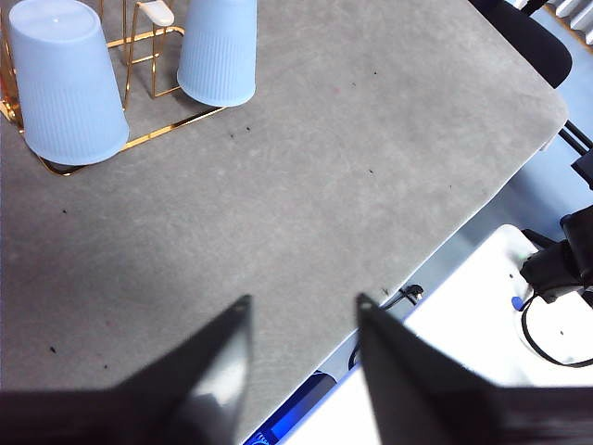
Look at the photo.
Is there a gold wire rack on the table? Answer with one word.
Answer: Yes
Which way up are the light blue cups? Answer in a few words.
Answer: Upside down
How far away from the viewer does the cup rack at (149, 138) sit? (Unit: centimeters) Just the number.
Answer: 44.4
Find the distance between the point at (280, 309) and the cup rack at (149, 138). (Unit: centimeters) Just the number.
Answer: 22.5
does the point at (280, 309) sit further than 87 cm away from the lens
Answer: no
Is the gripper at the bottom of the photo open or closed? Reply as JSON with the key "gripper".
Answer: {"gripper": "open"}
